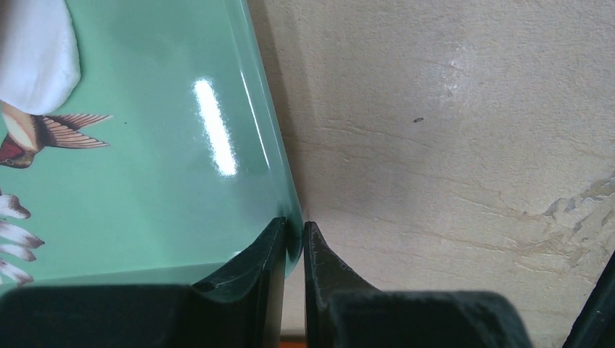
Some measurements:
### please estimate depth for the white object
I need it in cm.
The range from the camera to the white object is 12.2 cm.

